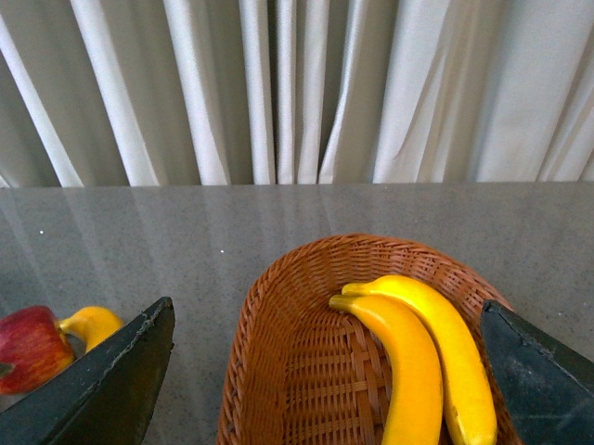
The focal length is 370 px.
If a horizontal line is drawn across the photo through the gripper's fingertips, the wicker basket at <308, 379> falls below it.
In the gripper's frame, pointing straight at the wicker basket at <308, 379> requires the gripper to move down.
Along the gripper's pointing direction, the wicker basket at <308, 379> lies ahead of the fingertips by 139 mm.
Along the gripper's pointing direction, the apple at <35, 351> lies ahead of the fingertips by 138 mm.
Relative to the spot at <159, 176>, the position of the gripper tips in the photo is lower.
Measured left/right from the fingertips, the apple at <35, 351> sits 230 mm left.
